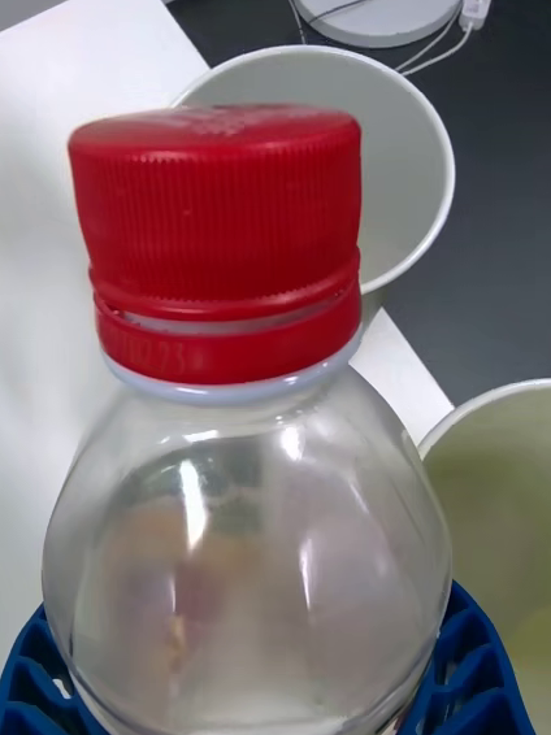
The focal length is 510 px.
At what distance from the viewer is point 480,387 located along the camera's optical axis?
127.7cm

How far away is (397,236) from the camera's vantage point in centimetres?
45.5

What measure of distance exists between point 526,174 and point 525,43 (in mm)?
498

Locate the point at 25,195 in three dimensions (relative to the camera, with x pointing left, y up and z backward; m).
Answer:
(0.311, 0.214, -0.629)

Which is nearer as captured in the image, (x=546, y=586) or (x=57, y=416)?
(x=546, y=586)

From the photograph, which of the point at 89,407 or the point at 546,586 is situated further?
the point at 89,407

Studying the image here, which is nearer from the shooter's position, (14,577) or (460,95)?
(14,577)

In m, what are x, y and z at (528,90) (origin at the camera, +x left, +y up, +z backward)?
(-0.762, 0.837, -1.581)

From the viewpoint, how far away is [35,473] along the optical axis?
51.5cm

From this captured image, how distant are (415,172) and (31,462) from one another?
453 millimetres

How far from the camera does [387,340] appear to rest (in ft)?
1.80

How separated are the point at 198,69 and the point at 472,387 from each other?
3.114 feet

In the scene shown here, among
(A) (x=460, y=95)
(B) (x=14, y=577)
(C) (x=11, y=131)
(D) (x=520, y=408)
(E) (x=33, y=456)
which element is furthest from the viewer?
(A) (x=460, y=95)

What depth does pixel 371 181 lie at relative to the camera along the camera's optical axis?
458mm

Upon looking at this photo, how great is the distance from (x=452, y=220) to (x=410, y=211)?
1.13m

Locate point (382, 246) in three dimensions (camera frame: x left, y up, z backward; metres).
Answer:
(-0.102, 0.116, -0.496)

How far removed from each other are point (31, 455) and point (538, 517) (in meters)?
0.47

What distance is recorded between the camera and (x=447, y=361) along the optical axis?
1.30 metres

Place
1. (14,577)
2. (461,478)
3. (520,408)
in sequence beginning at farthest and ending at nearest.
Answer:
(14,577)
(461,478)
(520,408)

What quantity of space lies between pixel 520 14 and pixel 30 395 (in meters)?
1.93

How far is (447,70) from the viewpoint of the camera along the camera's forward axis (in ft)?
5.32

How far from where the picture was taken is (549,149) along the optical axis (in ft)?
4.94

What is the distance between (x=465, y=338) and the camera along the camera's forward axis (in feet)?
4.34
